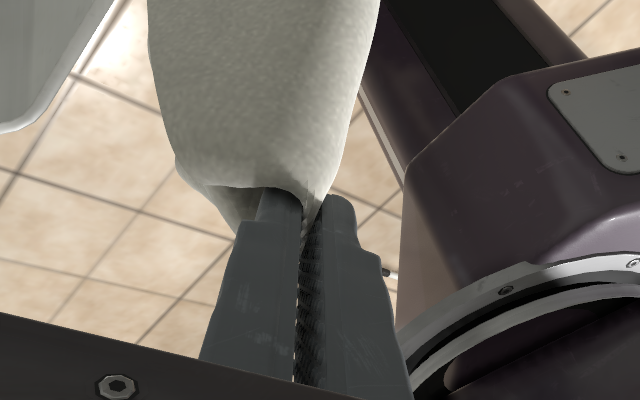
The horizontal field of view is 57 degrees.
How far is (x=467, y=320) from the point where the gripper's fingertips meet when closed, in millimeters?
83

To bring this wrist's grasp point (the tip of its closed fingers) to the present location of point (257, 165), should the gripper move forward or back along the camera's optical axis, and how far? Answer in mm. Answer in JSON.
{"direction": "back", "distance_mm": 26}

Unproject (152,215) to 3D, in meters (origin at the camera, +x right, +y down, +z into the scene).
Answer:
(-0.463, 0.043, 1.637)

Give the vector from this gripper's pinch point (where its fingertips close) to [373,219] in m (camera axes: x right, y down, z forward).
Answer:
(0.178, 0.056, 1.720)

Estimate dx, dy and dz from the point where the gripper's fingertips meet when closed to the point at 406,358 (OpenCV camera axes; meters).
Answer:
(0.040, 0.055, 0.047)

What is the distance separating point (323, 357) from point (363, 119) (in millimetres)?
1493

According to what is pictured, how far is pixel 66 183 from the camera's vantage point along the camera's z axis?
1477 millimetres

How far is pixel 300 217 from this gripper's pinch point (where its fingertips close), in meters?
0.029

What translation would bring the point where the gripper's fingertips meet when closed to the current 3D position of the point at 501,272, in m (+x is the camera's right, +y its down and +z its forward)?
(0.071, 0.019, 0.026)

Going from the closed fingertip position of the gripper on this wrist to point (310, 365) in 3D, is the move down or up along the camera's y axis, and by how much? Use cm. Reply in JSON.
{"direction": "down", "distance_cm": 2.4}

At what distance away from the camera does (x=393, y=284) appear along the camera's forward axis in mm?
2233

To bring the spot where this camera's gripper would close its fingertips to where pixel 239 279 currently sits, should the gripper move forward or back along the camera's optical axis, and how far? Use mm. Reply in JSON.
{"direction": "back", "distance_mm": 69}

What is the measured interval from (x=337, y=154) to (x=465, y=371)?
0.142m

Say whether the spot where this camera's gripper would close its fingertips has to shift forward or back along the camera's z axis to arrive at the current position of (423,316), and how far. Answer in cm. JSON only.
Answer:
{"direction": "forward", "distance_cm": 3.4}

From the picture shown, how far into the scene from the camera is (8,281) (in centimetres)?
168.5

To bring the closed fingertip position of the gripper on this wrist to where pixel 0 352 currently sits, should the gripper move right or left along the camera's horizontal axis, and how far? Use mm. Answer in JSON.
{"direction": "left", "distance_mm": 29}

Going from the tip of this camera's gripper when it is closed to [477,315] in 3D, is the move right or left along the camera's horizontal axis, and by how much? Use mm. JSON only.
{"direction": "right", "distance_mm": 65}

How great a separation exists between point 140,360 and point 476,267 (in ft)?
0.574

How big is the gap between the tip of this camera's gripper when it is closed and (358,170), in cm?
153.7

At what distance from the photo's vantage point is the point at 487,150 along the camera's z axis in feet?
0.781
